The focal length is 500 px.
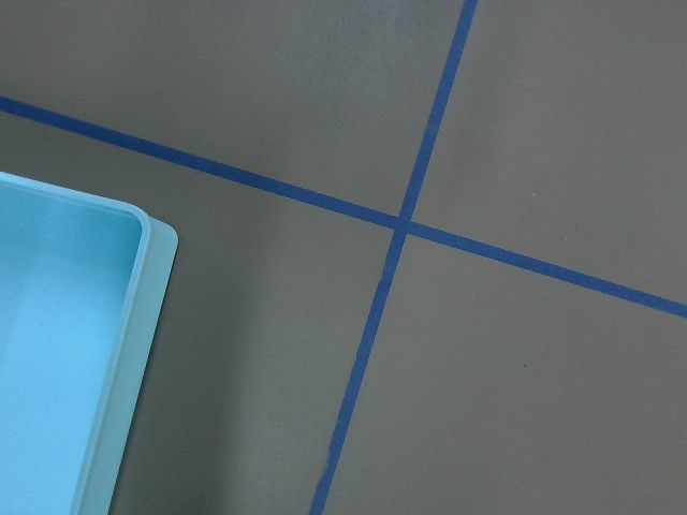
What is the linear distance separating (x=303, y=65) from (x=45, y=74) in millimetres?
187

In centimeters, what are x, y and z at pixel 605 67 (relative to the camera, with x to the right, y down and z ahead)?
(21.2, -15.3, 39.9)

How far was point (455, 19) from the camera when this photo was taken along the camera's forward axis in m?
0.386

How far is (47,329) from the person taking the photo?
1.182ft

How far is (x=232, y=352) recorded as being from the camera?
37.7 cm

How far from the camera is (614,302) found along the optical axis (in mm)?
406

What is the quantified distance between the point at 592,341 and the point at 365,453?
0.673ft

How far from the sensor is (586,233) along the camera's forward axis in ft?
1.317

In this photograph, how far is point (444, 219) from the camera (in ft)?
1.279

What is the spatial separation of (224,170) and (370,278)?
0.138 meters

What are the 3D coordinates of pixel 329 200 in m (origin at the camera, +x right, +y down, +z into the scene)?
(-0.011, -0.043, 0.380)

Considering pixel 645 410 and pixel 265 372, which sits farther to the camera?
pixel 645 410

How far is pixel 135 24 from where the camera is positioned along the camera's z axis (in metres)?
0.363

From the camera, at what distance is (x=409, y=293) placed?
38.9cm

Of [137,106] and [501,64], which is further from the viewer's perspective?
[501,64]

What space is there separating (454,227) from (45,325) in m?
0.315

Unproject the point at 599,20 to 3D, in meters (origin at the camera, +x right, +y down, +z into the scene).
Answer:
(0.206, -0.189, 0.397)

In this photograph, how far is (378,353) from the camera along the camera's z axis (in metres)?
0.388

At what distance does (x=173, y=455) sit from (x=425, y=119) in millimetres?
322

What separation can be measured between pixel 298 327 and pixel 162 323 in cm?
10.2
